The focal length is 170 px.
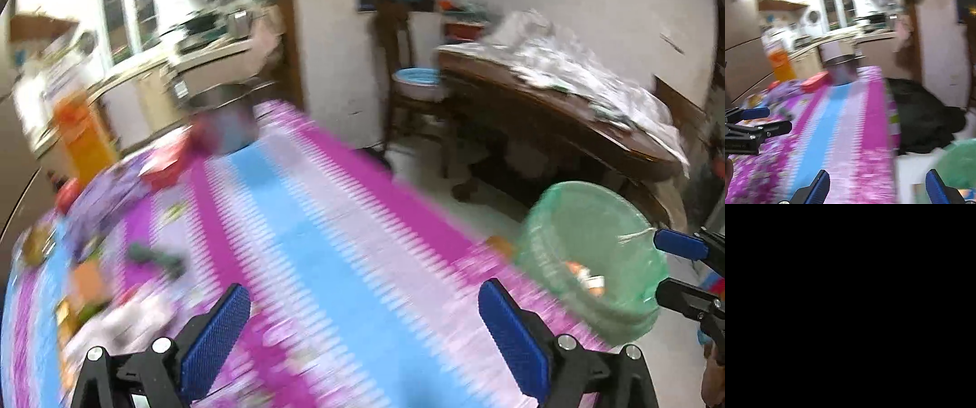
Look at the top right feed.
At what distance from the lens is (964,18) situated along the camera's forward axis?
1.120m

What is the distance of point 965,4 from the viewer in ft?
3.499

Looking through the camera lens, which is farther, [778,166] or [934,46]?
[934,46]

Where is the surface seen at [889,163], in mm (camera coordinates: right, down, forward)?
(63, 100, 255)

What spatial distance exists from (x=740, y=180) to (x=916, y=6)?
1.500 meters

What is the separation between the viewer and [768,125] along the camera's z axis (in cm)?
19.5

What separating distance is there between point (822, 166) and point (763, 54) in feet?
4.359

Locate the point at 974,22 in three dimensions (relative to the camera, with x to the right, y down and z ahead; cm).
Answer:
(102.5, -77.5, 103.8)

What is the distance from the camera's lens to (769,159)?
0.341 meters

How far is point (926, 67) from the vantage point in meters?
1.369

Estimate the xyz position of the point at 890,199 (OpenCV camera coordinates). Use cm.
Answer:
(5.2, 13.4, 19.5)

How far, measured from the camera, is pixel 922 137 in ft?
3.719

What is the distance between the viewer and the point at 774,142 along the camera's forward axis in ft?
1.303

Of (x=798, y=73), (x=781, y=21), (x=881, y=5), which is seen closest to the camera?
(x=798, y=73)

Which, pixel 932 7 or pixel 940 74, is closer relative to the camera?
pixel 932 7

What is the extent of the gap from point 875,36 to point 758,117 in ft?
4.958

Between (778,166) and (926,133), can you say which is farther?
(926,133)

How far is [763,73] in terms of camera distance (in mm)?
1261

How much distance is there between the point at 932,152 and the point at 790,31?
3191 millimetres

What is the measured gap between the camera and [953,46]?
4.052 feet

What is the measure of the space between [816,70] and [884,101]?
7.845ft

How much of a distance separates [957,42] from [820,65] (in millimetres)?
2254

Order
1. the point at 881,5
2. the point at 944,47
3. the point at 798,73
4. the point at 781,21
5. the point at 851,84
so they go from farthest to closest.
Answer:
the point at 781,21 → the point at 881,5 → the point at 798,73 → the point at 944,47 → the point at 851,84
